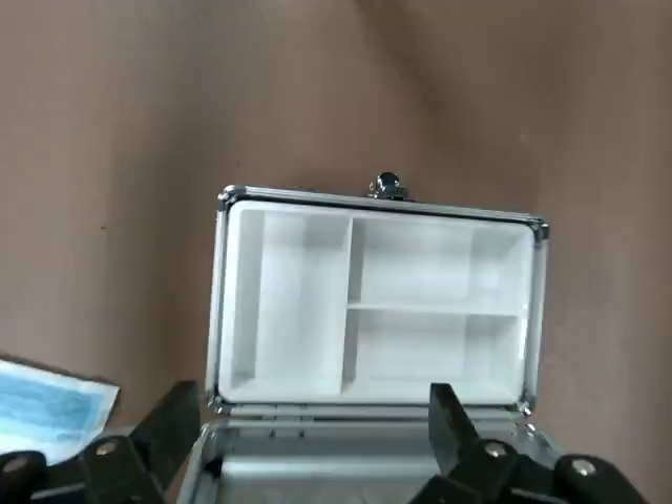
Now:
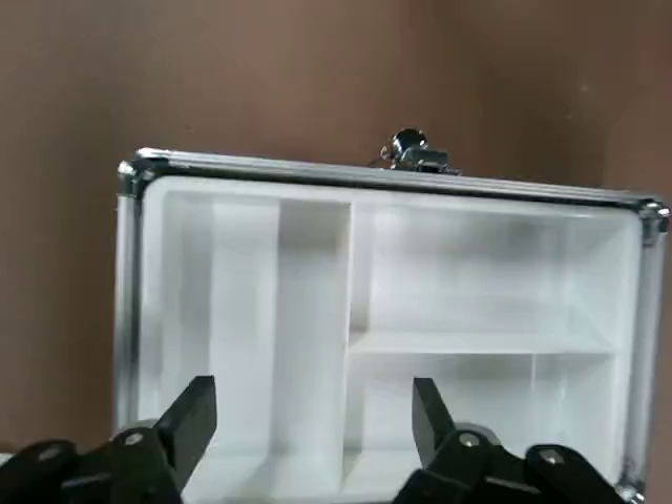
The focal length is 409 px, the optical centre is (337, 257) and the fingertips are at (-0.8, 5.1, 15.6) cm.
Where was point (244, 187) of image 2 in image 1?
[288, 207]
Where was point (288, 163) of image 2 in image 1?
[312, 194]
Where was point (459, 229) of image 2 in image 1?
[417, 235]
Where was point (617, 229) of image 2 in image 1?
[519, 236]
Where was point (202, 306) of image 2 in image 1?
[256, 285]
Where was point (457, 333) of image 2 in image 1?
[416, 303]
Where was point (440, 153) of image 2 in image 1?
[405, 189]
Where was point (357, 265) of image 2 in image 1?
[353, 256]
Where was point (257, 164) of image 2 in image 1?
[295, 194]
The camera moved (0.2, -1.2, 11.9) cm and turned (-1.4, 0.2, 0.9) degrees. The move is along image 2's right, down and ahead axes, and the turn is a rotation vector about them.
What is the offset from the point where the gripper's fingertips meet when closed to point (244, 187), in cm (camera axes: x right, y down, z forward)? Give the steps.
Match in image 1: (288, 207)
Lens distortion: small
Without the rotation = (288, 207) rotated by (1.4, -0.2, -0.9) degrees = (286, 198)
Shift in x = 286 - 244 = 42 px
Pixels from centre = 286 - 337 = -51 px
Depth = (focal length * move right - pixels from centre * move ahead) / shift = (409 * 0.2 - (-51) * 11.9) / 42 = (81.8 - (-606.9)) / 42 = 688.7 / 42 = 16.4 cm
Right of the camera = (x - centre x) * depth / focal length = (244 - 337) * 16.4 / 409 = -3.7 cm
Down from the camera = (y - centre y) * depth / focal length = (187 - 257) * 16.4 / 409 = -2.8 cm
From the fingertips = (right, down, depth) - fingertips = (-3.7, -2.8, 16.4) - (-0.8, 5.1, 15.6) = (-2.9, -7.9, 0.8) cm
Would closing now pinch that exact spot? no
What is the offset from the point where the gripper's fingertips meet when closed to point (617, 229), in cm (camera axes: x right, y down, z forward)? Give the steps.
Match in image 1: (519, 236)
Lens distortion: small
Without the rotation = (519, 236) rotated by (1.4, -0.2, -0.9) degrees = (517, 223)
Shift in x = 517 - 617 = -100 px
Pixels from centre = 517 - 337 = 180 px
Depth = (focal length * move right - pixels from centre * move ahead) / shift = (409 * 0.2 - 180 * 11.9) / (-100) = (81.8 - 2142) / (-100) = -2060.2 / (-100) = 20.6 cm
Right of the camera ≈ 14.3 cm
Down from the camera ≈ -1.5 cm
From the fingertips = (right, down, depth) - fingertips = (14.3, -1.5, 20.6) - (-0.8, 5.1, 15.6) = (15.1, -6.6, 5.0) cm
Would closing now pinch that exact spot? no
